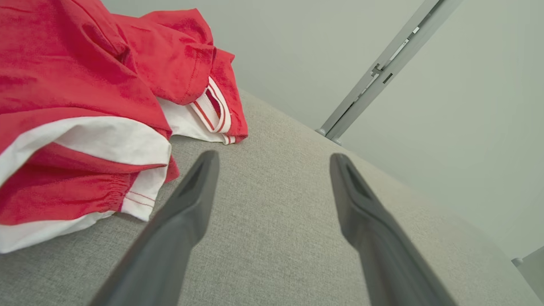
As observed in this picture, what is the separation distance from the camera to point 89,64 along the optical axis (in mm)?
192

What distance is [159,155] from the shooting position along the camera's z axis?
0.21 m

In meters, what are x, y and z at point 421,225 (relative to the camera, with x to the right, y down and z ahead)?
(0.250, 0.122, 0.469)

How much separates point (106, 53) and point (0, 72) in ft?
0.21

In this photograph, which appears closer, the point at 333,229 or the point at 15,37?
the point at 15,37

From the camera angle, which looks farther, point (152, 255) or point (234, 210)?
point (234, 210)

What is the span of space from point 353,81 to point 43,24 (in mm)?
777

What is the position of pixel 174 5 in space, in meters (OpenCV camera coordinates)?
(-0.263, -0.400, 0.730)

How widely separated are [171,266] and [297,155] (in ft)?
1.15

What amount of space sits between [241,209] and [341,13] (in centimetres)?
65.4

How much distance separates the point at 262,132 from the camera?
407 millimetres

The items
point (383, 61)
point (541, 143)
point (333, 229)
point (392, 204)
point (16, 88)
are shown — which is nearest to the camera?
point (16, 88)

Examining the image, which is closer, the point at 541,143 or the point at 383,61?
the point at 383,61

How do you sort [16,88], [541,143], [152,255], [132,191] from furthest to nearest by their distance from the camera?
1. [541,143]
2. [132,191]
3. [16,88]
4. [152,255]

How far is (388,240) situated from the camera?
0.233ft

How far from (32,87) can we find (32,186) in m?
0.06

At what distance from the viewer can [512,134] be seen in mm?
874

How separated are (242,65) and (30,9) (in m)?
0.68

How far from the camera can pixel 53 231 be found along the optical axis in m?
0.15

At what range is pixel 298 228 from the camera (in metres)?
0.30

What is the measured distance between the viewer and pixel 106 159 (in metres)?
0.18

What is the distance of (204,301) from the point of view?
8.07 inches

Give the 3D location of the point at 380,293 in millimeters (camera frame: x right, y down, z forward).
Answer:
(26, 33, 66)
